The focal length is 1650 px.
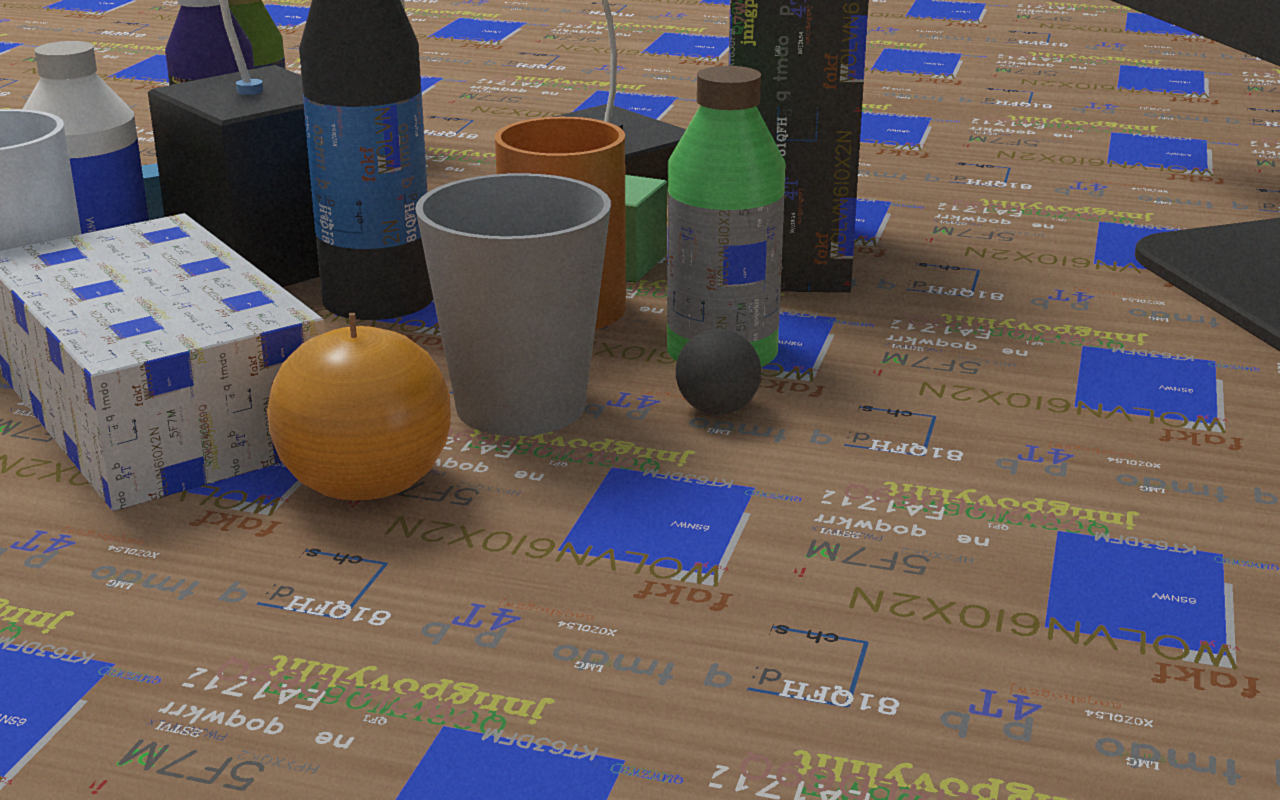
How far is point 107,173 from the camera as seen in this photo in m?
0.88

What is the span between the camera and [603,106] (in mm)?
1129

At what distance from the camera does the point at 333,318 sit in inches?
34.26

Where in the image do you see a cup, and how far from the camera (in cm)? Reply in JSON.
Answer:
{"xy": [516, 295], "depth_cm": 70.9}

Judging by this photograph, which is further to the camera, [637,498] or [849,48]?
[849,48]

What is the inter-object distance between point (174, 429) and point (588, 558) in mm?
185

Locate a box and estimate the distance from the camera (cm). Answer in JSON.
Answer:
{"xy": [148, 354], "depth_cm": 67.8}

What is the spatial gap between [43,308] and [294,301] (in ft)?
0.36

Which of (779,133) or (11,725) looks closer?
(11,725)

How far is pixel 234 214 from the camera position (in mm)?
872

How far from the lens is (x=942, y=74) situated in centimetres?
130.5

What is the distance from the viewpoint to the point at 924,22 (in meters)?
1.46

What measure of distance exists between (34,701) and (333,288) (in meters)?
0.34

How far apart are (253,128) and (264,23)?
0.21 m

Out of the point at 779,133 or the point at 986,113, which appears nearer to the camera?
the point at 779,133

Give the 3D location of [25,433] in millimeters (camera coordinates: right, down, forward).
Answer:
(-280, 15, 752)

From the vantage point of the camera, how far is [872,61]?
134.1cm

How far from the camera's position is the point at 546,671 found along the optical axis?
0.59m

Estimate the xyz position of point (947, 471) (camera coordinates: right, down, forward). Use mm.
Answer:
(134, 31, 720)
